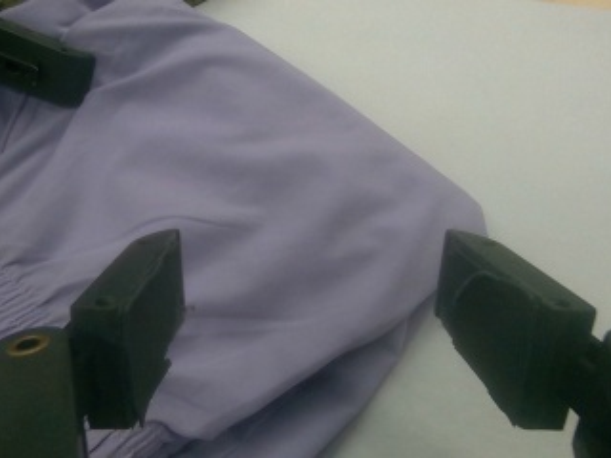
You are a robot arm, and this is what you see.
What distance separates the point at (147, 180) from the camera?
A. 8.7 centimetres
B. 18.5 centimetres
B

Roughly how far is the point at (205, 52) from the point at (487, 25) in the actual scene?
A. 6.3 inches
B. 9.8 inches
B

